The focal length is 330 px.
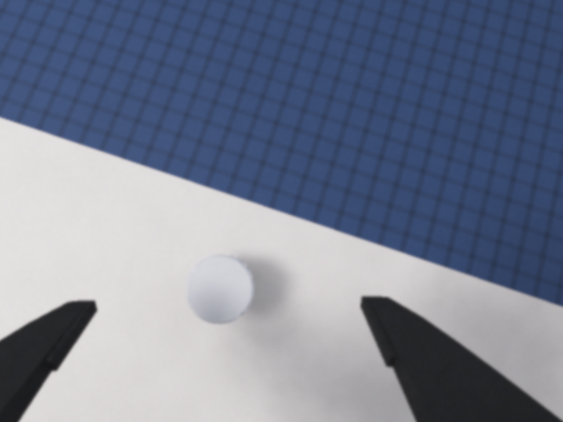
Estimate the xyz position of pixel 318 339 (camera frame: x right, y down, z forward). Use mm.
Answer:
(19, 69, 180)

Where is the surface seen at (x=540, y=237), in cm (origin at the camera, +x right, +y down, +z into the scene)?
(14.6, 1.5, 20.1)

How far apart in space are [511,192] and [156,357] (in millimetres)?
220

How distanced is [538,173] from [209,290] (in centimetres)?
20.1

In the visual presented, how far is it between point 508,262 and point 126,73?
247 millimetres

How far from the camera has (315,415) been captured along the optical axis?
174 mm

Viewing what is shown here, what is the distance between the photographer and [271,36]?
0.203 metres

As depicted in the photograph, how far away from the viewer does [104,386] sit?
0.165 meters

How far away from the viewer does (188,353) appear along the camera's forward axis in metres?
0.172

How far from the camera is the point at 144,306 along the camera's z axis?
173 millimetres

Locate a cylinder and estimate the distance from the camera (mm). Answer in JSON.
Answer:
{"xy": [220, 288], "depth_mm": 146}

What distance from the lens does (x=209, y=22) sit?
0.657ft

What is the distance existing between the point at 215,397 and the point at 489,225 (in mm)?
179

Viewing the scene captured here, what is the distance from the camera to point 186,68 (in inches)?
7.66

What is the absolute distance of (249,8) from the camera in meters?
0.204
